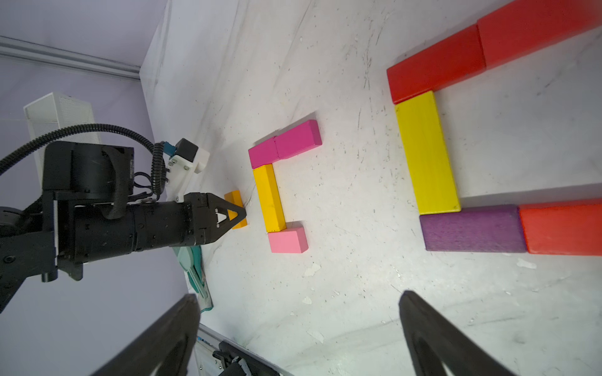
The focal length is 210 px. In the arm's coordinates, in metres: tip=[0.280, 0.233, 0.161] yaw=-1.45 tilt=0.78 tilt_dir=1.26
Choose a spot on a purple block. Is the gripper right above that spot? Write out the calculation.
Purple block: at (486, 229)
Spot straight below the gripper: (402, 220)
Error right in the picture ≈ 0.060 m
Error up in the picture ≈ 0.011 m, ignoring height (the point only appears below the landing spot because of the viewpoint)
Picture right, in the arm's axes = (cos(yaw), sin(yaw)) = (cos(-1.45), sin(-1.45)) = (0.121, -0.993)
Picture up, in the arm's axes = (-sin(yaw), cos(yaw)) = (0.993, 0.121)
Move = error right × picture right + error up × picture up = 0.060 × (0.121, -0.993) + 0.011 × (0.993, 0.121) = (0.018, -0.058) m
New position = tip + move = (0.280, 0.233) + (0.018, -0.058) = (0.298, 0.175) m
Distance to move = √(0.018² + (-0.058)²) = 0.061 m
Lined up (within 0.02 m)? 0.061 ≥ 0.02, so no
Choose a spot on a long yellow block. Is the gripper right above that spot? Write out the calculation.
Long yellow block: at (423, 137)
Spot straight below the gripper: (402, 220)
Error right in the picture ≈ 0.014 m
Error up in the picture ≈ 0.073 m
Picture right, in the arm's axes = (cos(yaw), sin(yaw)) = (cos(-1.45), sin(-1.45)) = (0.121, -0.993)
Picture up, in the arm's axes = (-sin(yaw), cos(yaw)) = (0.993, 0.121)
Move = error right × picture right + error up × picture up = 0.014 × (0.121, -0.993) + 0.073 × (0.993, 0.121) = (0.074, -0.005) m
New position = tip + move = (0.280, 0.233) + (0.074, -0.005) = (0.354, 0.228) m
Distance to move = √(0.074² + (-0.005)²) = 0.074 m
Lined up (within 0.02 m)? 0.074 ≥ 0.02, so no
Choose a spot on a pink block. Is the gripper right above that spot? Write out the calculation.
Pink block: at (287, 240)
Spot straight below the gripper: (402, 220)
Error right in the picture ≈ -0.140 m
Error up in the picture ≈ -0.056 m
Picture right, in the arm's axes = (cos(yaw), sin(yaw)) = (cos(-1.45), sin(-1.45)) = (0.121, -0.993)
Picture up, in the arm's axes = (-sin(yaw), cos(yaw)) = (0.993, 0.121)
Move = error right × picture right + error up × picture up = -0.140 × (0.121, -0.993) + (-0.056) × (0.993, 0.121) = (-0.073, 0.132) m
New position = tip + move = (0.280, 0.233) + (-0.073, 0.132) = (0.207, 0.365) m
Distance to move = √((-0.073)² + 0.132²) = 0.151 m
Lined up (within 0.02 m)? 0.151 ≥ 0.02, so no
